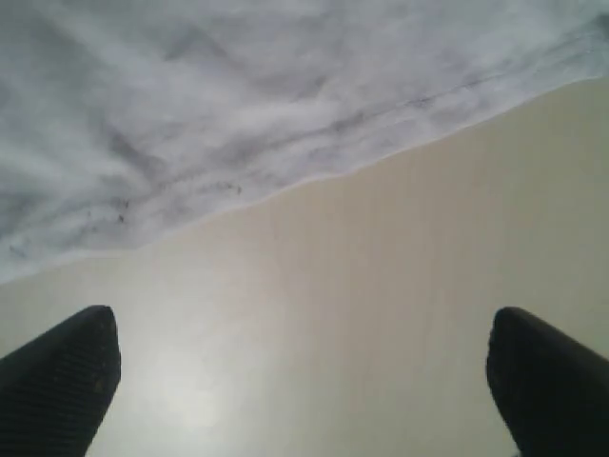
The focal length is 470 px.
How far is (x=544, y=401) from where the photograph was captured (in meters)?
0.10

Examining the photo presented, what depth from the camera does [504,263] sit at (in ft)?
0.95

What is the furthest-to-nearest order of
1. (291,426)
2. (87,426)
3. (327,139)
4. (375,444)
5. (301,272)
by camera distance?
(375,444), (291,426), (301,272), (327,139), (87,426)

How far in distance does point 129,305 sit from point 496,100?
17.9cm

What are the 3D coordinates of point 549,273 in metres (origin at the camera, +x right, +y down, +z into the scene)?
(0.168, 0.043, 0.323)

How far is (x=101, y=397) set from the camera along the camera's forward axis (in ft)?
0.36

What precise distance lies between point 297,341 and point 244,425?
0.212 feet

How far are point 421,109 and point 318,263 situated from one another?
0.269 feet

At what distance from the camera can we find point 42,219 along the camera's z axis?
0.15m

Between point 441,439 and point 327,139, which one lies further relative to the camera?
point 441,439

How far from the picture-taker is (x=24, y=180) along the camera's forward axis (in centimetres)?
14.3

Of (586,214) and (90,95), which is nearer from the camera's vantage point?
(90,95)

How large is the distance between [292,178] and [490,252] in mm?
151

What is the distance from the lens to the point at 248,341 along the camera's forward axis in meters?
0.23

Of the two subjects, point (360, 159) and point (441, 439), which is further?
point (441, 439)

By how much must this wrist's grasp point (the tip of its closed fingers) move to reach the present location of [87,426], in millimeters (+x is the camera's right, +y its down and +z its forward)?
(-49, 14, -16)

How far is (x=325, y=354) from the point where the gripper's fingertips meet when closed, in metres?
0.15

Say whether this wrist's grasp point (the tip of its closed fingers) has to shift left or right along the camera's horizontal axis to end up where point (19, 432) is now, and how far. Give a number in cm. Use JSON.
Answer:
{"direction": "left", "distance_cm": 5.0}

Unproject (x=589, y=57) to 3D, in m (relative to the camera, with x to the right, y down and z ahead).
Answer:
(0.135, -0.072, 0.223)

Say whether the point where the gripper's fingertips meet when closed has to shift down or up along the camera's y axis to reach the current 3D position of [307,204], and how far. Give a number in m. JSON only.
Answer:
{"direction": "up", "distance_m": 0.036}

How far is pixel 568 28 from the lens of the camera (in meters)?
0.21

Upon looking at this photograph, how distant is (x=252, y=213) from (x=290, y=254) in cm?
3.2

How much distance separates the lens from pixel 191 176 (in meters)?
0.17

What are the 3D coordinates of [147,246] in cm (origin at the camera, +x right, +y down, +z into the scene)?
(-5.7, 1.3, 17.4)

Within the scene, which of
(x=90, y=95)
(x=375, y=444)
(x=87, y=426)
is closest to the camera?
(x=87, y=426)

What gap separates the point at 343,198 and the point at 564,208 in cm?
16.3

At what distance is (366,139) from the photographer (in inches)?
7.51
